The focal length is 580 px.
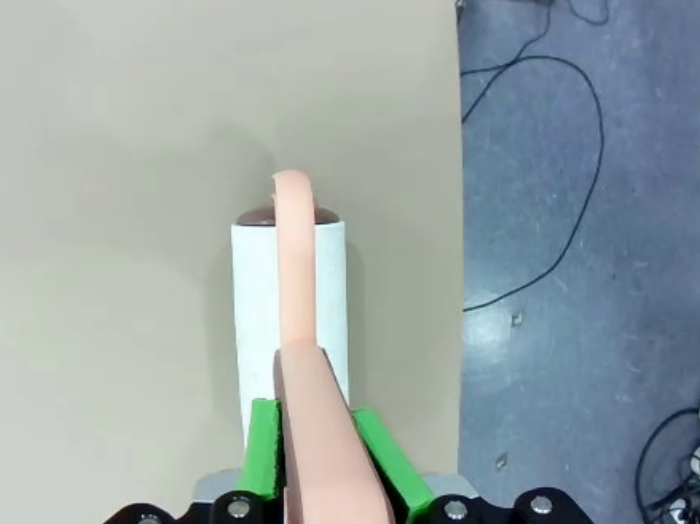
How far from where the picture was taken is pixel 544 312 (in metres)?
1.276

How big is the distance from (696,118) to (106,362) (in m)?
1.469

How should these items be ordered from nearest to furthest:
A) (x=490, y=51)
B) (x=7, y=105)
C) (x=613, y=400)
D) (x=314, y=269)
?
(x=314, y=269)
(x=7, y=105)
(x=490, y=51)
(x=613, y=400)

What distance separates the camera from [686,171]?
126.9 centimetres

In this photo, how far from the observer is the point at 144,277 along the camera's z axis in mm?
253

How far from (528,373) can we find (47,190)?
1.224 m

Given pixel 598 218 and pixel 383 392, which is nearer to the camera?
pixel 383 392

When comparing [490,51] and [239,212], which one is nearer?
[239,212]

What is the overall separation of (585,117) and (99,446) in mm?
1249

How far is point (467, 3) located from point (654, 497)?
1385 millimetres

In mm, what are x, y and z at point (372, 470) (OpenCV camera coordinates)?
(5, 45, 120)

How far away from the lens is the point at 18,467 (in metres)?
0.259

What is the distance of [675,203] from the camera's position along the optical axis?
127.6 centimetres

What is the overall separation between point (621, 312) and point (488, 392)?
382 mm

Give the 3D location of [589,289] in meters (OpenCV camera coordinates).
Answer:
(0.562, 0.061, 1.280)

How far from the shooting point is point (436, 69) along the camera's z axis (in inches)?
10.06

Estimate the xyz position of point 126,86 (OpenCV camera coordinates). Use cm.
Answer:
(-10.0, -8.0, 24.0)

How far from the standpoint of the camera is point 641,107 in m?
1.238

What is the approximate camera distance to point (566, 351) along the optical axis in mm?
1295

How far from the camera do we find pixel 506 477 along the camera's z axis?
4.342ft

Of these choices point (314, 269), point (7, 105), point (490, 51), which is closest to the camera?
point (314, 269)

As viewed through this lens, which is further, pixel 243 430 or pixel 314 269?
pixel 243 430

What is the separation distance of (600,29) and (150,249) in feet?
4.245
